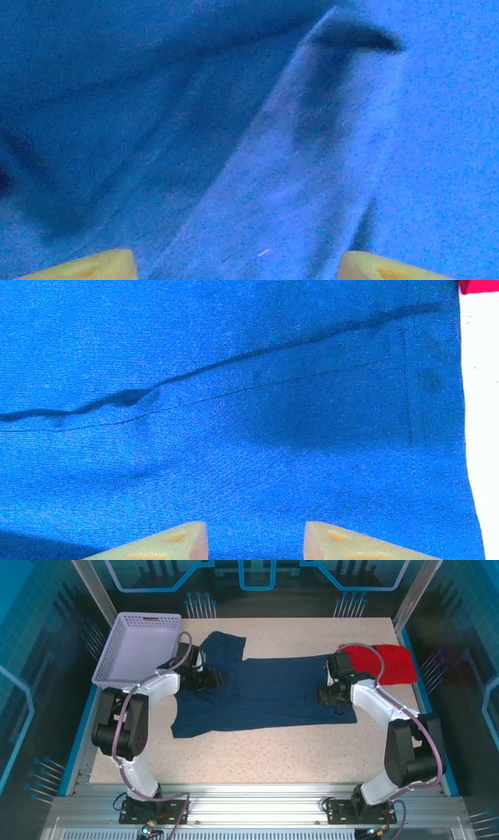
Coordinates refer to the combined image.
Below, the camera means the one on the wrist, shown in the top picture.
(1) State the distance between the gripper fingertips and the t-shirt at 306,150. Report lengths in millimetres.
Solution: 77 mm
